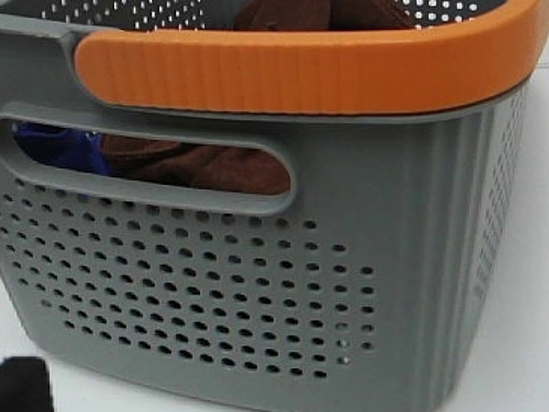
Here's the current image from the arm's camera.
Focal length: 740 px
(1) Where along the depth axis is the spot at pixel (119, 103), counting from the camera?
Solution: The depth is 0.243 metres.
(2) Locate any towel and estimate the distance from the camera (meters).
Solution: (307, 2), 0.518 metres
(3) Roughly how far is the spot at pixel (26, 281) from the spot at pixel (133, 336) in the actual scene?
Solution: They're about 0.059 metres apart.
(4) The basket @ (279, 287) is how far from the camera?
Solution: About 0.291 metres.
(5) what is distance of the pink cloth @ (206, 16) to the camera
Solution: This photo doesn't show any pink cloth.
